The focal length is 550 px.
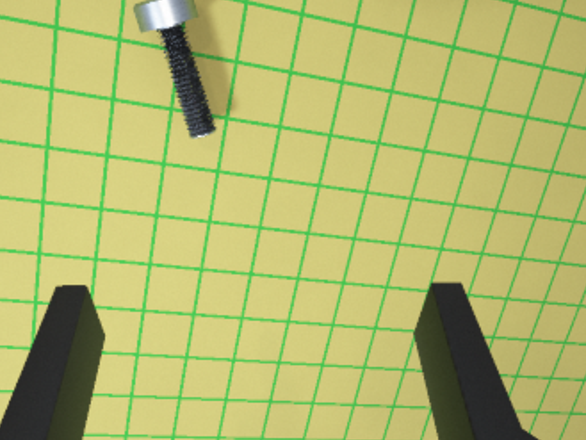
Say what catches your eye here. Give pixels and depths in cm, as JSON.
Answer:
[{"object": "bolt", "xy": [180, 59], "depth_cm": 20.9}]

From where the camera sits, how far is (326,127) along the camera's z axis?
248 mm

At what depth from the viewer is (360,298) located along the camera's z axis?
282 mm

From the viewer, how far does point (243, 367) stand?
279 millimetres

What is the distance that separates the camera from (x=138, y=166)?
234mm

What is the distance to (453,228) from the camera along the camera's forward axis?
11.09 inches

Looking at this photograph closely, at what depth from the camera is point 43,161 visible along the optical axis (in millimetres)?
224

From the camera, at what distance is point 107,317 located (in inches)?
9.97

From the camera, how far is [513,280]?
301mm
